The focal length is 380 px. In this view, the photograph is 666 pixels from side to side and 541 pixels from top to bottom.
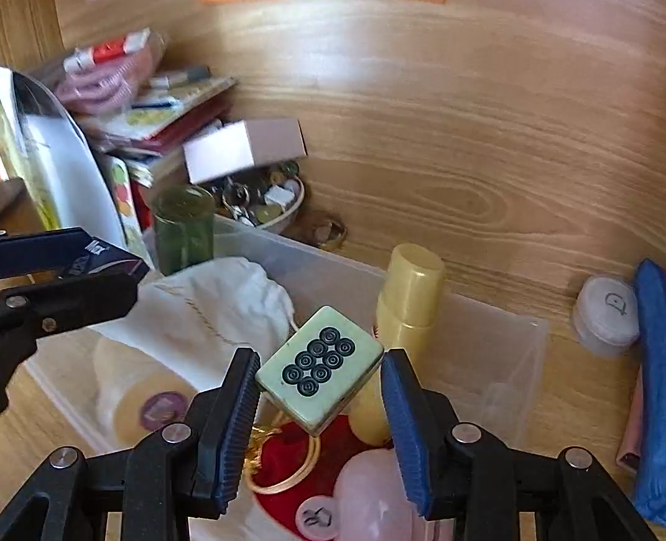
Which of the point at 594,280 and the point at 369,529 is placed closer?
the point at 369,529

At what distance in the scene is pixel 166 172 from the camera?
11.27 inches

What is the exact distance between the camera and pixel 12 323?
3.22 inches

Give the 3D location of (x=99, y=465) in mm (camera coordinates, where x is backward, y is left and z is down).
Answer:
(-65, 50, 43)

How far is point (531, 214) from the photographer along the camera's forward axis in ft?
0.884

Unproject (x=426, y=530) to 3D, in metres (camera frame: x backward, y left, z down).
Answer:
(-0.118, -0.036, 0.098)

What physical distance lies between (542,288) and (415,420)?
0.272 meters

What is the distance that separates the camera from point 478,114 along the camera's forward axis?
9.58 inches

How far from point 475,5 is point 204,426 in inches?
10.54

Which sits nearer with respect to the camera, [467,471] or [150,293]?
[467,471]

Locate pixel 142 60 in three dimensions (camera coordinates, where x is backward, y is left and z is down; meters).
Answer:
(-0.258, 0.158, -0.176)

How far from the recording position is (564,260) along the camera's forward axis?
0.276 metres

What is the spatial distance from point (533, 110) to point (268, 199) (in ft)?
0.695

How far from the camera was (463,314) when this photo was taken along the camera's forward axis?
0.643 feet

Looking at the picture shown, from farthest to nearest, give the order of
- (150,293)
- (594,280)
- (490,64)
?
(594,280), (490,64), (150,293)

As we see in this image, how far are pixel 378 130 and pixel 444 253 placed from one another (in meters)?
0.120

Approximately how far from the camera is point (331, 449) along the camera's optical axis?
0.603ft

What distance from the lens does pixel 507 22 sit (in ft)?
0.630

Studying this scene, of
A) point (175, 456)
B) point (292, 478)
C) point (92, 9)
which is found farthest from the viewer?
point (92, 9)

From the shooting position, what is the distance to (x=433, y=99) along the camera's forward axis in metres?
0.251

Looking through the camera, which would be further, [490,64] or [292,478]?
[490,64]

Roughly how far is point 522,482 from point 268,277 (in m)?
0.218

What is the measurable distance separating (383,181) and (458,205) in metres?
0.065
